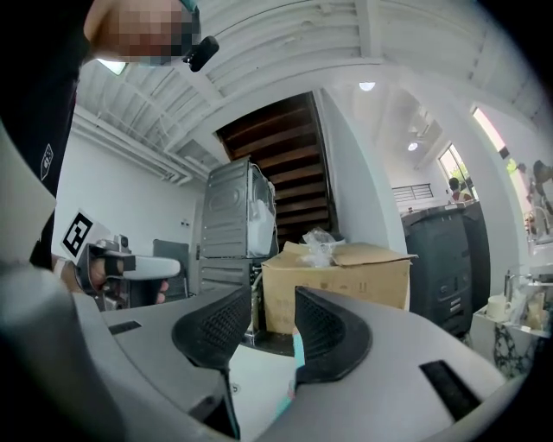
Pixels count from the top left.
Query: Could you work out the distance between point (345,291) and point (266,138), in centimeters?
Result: About 183.5 centimeters
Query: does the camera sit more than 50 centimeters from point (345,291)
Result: No
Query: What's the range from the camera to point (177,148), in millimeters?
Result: About 1499 millimeters
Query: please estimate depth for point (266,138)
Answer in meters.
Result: About 1.584 meters
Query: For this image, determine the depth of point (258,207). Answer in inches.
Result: About 40.6 inches
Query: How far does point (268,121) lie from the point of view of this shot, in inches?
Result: About 53.4 inches
